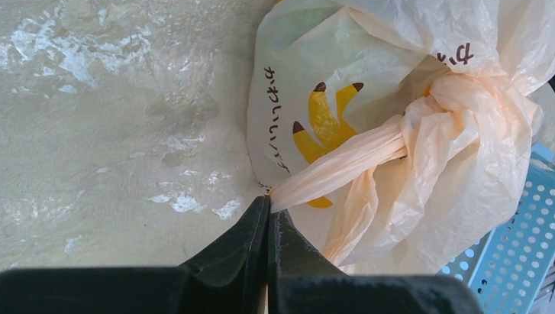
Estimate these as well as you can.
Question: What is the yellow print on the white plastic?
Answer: A picture of bananas

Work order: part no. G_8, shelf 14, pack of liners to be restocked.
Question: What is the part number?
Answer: G_8

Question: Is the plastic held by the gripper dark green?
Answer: No, the held plastic is a pale peach colour, not dark green.

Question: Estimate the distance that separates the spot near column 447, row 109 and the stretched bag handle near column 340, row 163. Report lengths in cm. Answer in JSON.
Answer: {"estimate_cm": 6.0}

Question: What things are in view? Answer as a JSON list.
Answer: ["white plastic bag", "peach plastic bag", "blue perforated basket", "grey surface", "black gripper"]

